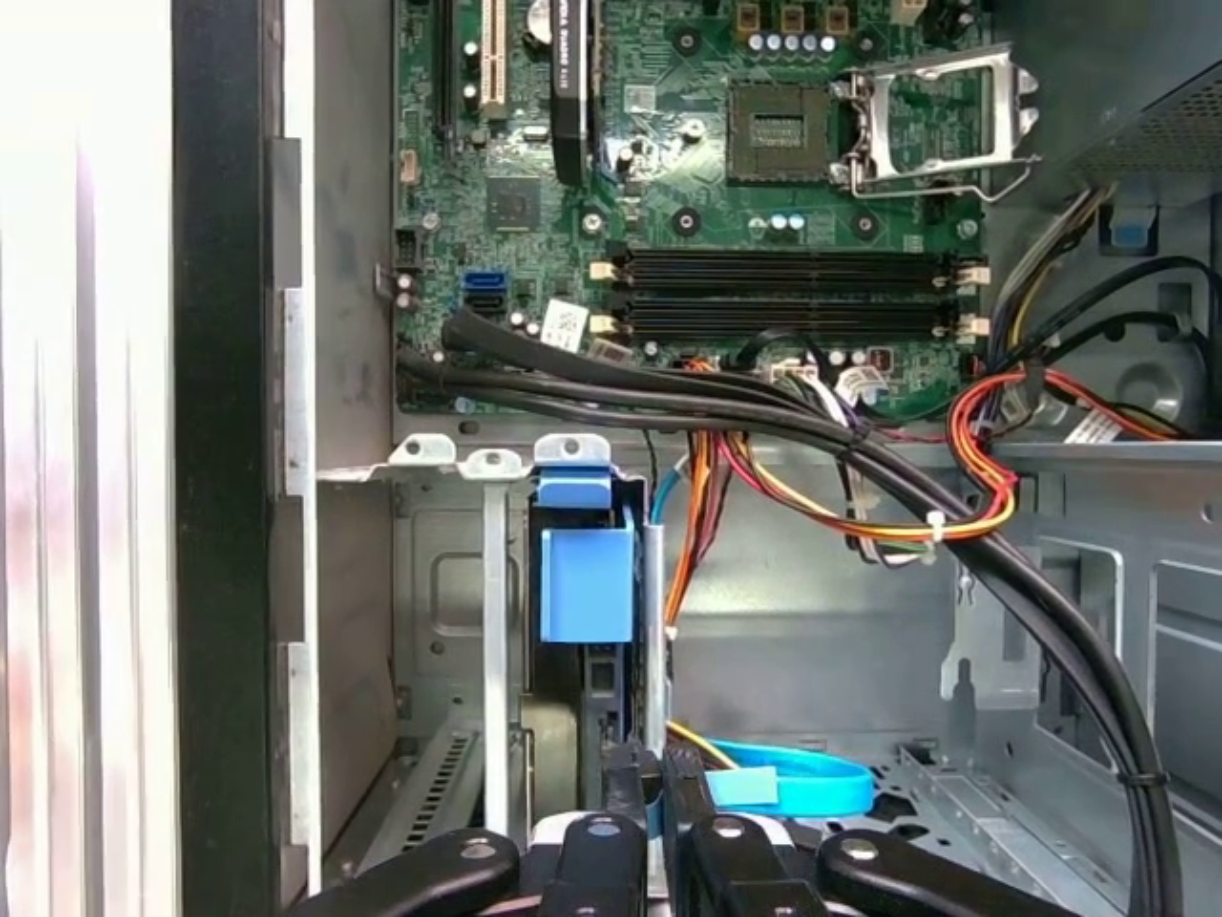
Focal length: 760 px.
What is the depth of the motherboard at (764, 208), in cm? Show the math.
Physical size ≈ 24.2 cm
Opposite edges: (396, 208), (980, 208)
Size in pixels = 980 - 396 = 584 px
Depth = focal length * physical size / size in pixels = 760 * 24.2 / 584 = 31.5 cm
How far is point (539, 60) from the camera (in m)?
0.306
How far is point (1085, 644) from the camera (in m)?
0.213
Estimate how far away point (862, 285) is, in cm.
30.9
